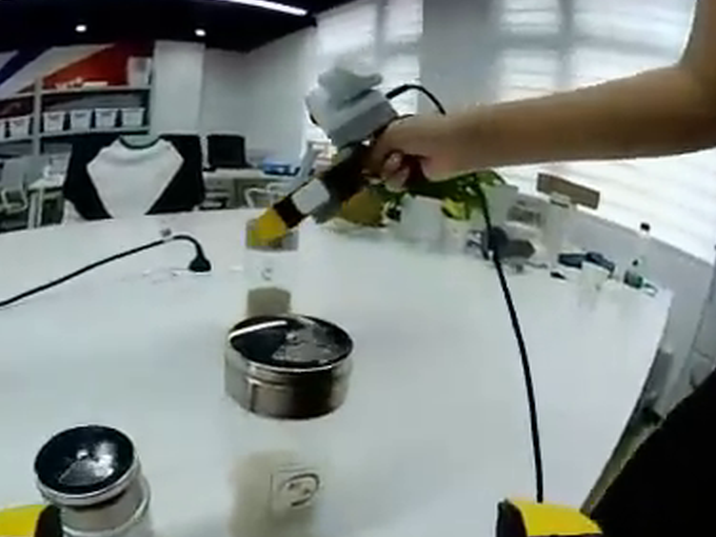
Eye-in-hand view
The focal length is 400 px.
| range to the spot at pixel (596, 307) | 79.6 centimeters. |
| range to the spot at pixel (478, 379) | 40.4 centimeters. |
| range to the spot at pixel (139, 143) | 113.6 centimeters. |
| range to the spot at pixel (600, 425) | 34.4 centimeters. |
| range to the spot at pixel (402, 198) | 107.2 centimeters. |
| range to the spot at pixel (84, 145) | 105.7 centimeters. |
